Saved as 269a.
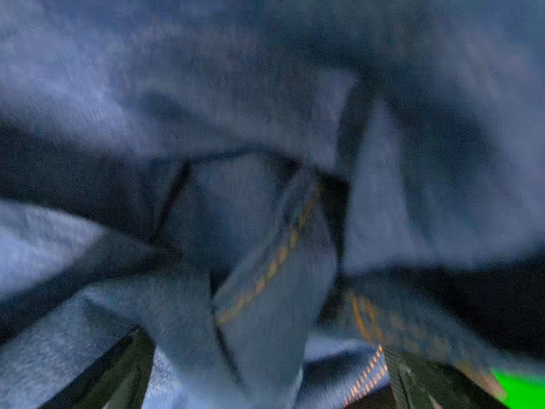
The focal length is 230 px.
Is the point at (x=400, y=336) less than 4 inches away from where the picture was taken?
Yes.

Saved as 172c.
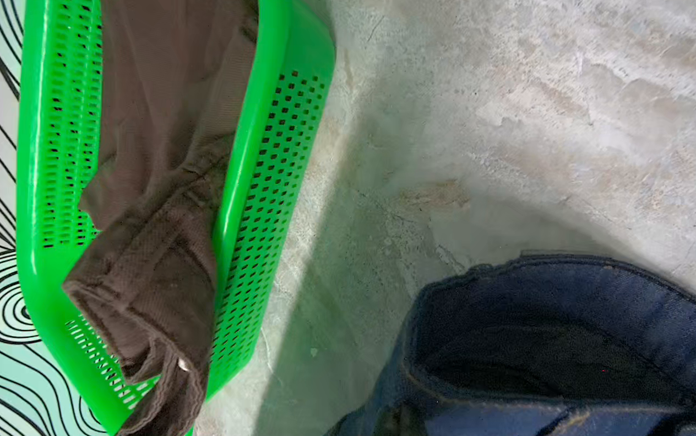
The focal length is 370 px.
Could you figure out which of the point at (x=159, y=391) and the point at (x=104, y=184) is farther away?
The point at (x=104, y=184) is the farther one.

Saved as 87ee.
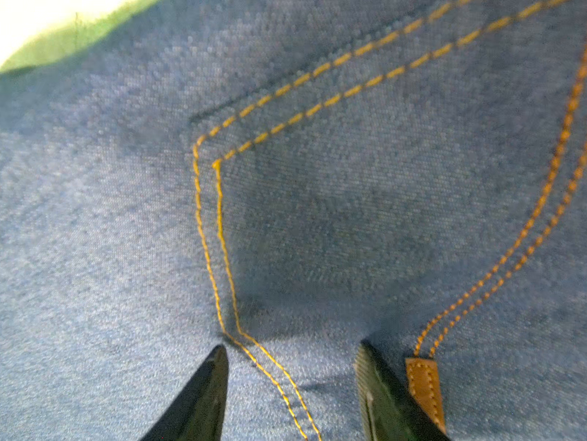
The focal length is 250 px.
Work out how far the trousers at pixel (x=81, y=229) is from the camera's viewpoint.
Around 3.2 inches.

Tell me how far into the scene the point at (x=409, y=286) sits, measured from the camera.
Its depth is about 3.0 inches.

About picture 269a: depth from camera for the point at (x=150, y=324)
3.3 inches from the camera.

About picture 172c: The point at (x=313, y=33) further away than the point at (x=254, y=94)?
Yes.

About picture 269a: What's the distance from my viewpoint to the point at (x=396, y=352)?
The depth is 3.2 inches.

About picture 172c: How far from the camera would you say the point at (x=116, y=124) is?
I'd say 14.0 inches.

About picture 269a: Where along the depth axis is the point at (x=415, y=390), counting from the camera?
I'd say 3.0 inches.

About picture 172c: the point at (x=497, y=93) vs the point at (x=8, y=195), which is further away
The point at (x=8, y=195).

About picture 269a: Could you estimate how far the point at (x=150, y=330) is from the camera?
Approximately 3.3 inches.

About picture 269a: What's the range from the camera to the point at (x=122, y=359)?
Approximately 3.0 inches.

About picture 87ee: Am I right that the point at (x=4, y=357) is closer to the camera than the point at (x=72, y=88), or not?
No.

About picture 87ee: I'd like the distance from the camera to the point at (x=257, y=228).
3.0 inches, roughly.

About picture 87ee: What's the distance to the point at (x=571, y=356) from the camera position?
Looks like 2.9 inches.

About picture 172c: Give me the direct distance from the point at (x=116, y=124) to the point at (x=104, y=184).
2.0 inches or so.

